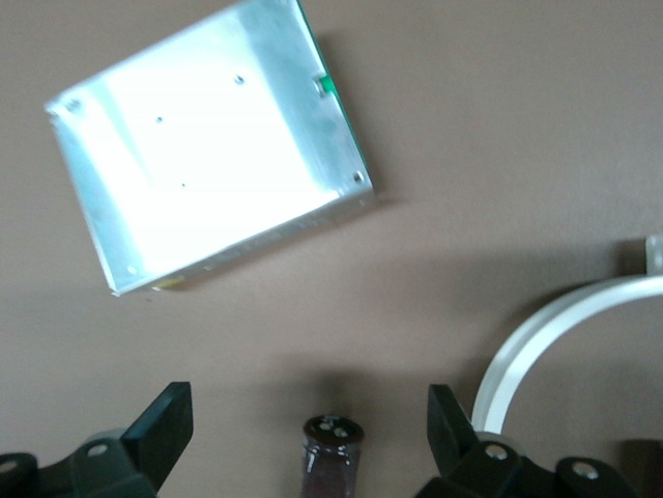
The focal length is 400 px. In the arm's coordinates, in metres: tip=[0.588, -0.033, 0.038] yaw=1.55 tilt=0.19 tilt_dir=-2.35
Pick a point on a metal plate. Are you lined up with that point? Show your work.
Metal plate: pixel (207, 156)
Going straight down, the gripper lands at: (328, 375)
Offset right in the image ≈ -0.045 m
Offset up in the image ≈ 0.108 m
Image right, in the arm's axes = (cos(yaw), sin(yaw)) = (cos(1.55), sin(1.55)) = (0.021, 1.000)
Image up, in the arm's axes = (-sin(yaw), cos(yaw)) = (-1.000, 0.021)
Move = offset right * image right + offset up * image up = -0.045 * (0.021, 1.000) + 0.108 * (-1.000, 0.021) = (-0.109, -0.043) m
New position = tip + move = (0.588, -0.033) + (-0.109, -0.043) = (0.479, -0.076) m
Length of the move = sqrt((-0.109)^2 + (-0.043)^2) = 0.117 m
Lined up (within 0.02 m)? 0.117 >= 0.02, so no
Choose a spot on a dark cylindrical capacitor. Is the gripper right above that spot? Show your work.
Dark cylindrical capacitor: pixel (333, 462)
Going straight down, the gripper lands at: (328, 375)
Offset right in the image ≈ 0.006 m
Offset up in the image ≈ -0.033 m
Image right, in the arm's axes = (cos(yaw), sin(yaw)) = (cos(1.55), sin(1.55)) = (0.021, 1.000)
Image up, in the arm's axes = (-sin(yaw), cos(yaw)) = (-1.000, 0.021)
Move = offset right * image right + offset up * image up = 0.006 * (0.021, 1.000) + (-0.033) * (-1.000, 0.021) = (0.033, 0.005) m
New position = tip + move = (0.588, -0.033) + (0.033, 0.005) = (0.621, -0.028) m
Length of the move = sqrt(0.033^2 + 0.005^2) = 0.033 m
Lined up (within 0.02 m)? 0.033 >= 0.02, so no
